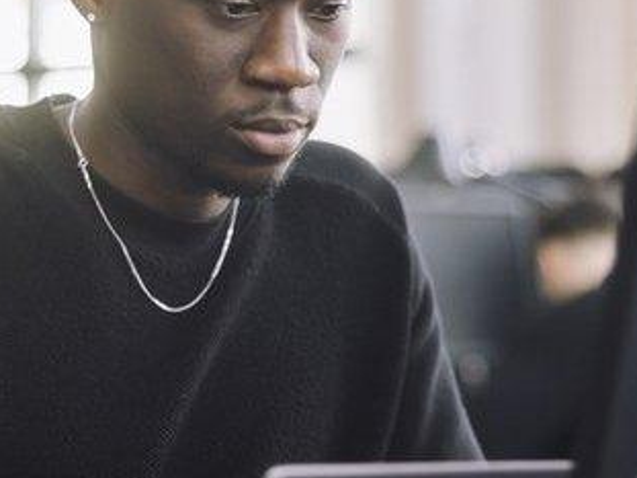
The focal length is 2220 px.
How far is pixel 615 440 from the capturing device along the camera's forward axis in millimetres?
774

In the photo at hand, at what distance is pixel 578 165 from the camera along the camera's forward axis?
524cm

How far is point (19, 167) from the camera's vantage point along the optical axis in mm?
1340

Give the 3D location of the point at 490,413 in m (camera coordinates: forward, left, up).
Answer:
(3.64, -0.28, -0.29)

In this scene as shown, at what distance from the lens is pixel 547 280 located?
405 centimetres

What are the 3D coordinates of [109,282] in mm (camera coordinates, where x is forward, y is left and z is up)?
(1333, 125, -26)

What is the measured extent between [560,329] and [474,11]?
2.24 metres

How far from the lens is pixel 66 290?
1.32 metres

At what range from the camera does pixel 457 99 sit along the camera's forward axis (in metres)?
5.49

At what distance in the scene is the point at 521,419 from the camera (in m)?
3.52

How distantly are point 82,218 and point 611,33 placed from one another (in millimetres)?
4133

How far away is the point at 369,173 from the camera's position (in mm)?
1501

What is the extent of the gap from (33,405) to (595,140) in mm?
4166

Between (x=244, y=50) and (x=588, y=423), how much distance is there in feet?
1.70

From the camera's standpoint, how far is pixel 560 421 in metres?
3.40

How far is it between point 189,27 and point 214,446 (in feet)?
0.86

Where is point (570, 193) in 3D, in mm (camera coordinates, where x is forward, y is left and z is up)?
(4293, -487, 87)

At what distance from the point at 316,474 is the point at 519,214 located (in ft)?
11.0
